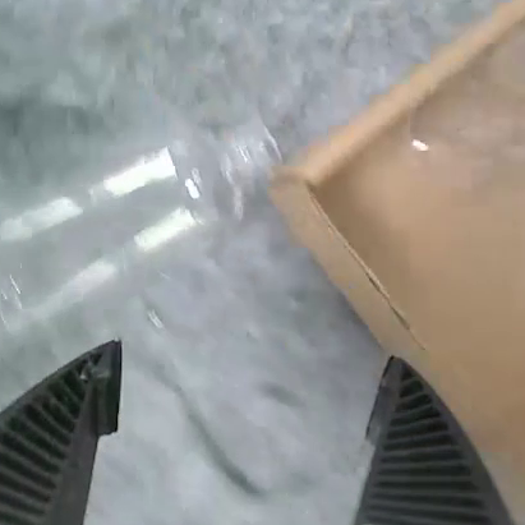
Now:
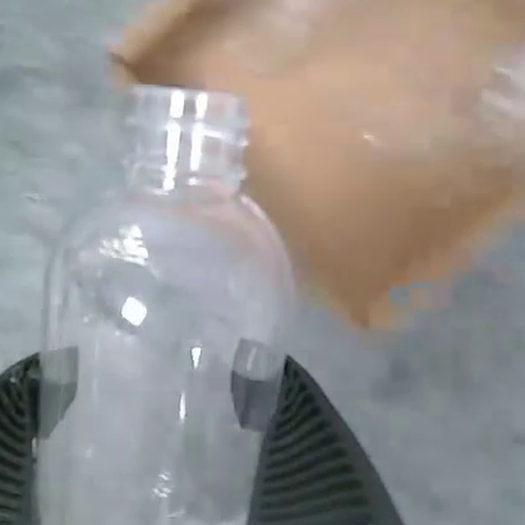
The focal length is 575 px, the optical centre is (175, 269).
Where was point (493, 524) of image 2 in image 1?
out of view
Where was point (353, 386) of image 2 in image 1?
out of view
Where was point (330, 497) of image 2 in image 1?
on the gripper
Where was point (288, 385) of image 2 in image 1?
on the gripper
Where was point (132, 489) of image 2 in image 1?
out of view
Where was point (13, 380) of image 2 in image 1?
on the gripper
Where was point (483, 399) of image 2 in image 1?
out of view
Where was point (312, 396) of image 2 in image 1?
on the gripper
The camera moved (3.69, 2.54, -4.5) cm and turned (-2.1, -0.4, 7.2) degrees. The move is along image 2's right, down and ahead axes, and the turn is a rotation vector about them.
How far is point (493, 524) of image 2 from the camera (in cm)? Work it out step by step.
Same point in image 1: out of view, so can't triangulate
Depth: about 27.9 cm
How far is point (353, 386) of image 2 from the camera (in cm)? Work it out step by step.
Same point in image 1: out of view, so can't triangulate
Depth: about 26.8 cm
